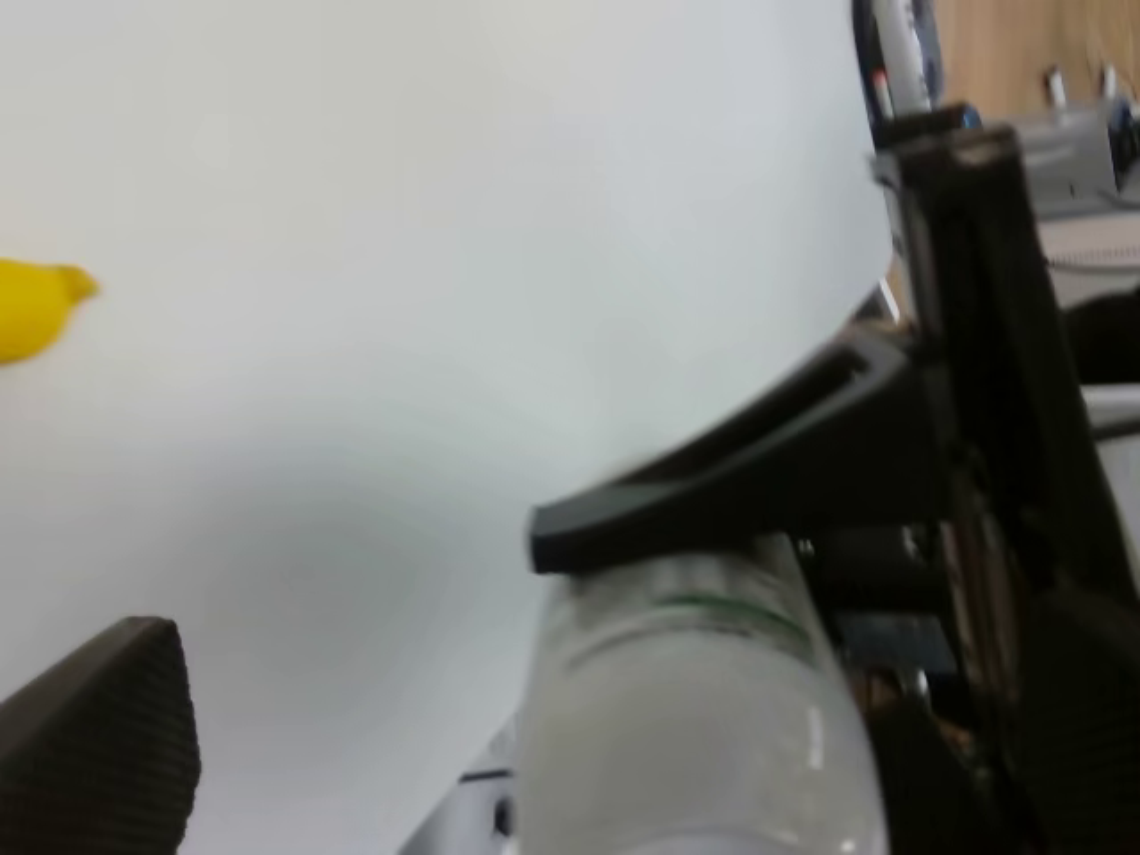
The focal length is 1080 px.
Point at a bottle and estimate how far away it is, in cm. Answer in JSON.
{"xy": [690, 725], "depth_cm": 14.5}
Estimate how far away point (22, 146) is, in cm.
31.7
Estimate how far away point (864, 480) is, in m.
0.18
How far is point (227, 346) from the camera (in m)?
0.37
